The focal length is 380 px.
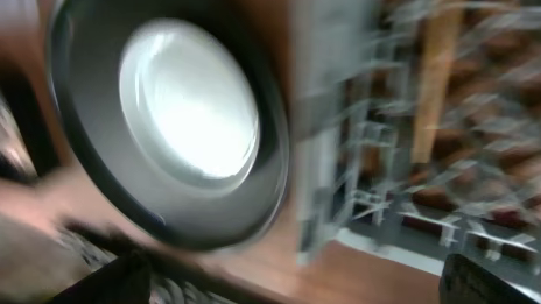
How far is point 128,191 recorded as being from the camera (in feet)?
1.806

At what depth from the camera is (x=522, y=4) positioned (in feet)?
0.732

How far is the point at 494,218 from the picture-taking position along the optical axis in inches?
11.83

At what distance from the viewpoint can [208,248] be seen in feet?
1.617

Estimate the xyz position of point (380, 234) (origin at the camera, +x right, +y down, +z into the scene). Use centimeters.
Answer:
(10.1, 7.5, 34.3)

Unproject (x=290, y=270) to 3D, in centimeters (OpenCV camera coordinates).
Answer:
(2.5, 14.0, 45.4)

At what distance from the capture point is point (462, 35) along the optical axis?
24.7cm

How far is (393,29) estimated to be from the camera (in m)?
0.274

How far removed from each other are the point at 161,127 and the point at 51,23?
0.188m

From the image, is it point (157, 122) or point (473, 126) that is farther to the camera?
point (157, 122)

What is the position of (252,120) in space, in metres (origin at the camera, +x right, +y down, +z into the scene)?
(-0.018, -0.032, 0.385)

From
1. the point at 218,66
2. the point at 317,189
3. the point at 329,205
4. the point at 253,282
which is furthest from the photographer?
the point at 253,282

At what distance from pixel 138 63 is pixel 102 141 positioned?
6.06 inches

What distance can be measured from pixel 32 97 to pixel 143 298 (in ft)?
1.918

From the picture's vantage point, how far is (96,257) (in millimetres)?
632

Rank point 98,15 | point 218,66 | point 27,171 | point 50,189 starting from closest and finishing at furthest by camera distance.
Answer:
point 218,66 → point 98,15 → point 27,171 → point 50,189

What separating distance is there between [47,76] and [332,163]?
0.430 m

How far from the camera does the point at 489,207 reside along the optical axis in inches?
11.58

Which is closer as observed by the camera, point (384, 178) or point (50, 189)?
point (384, 178)

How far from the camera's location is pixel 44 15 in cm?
48.8

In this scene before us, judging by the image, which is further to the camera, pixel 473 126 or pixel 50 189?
pixel 50 189

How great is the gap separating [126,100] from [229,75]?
162 mm

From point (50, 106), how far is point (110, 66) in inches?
6.63
